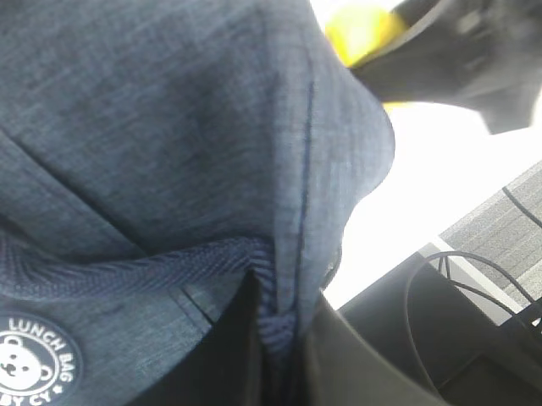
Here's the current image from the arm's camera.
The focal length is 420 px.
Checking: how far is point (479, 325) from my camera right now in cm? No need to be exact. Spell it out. fifty-nine centimetres
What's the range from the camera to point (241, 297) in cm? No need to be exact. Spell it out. ten centimetres
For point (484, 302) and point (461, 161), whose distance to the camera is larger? point (484, 302)
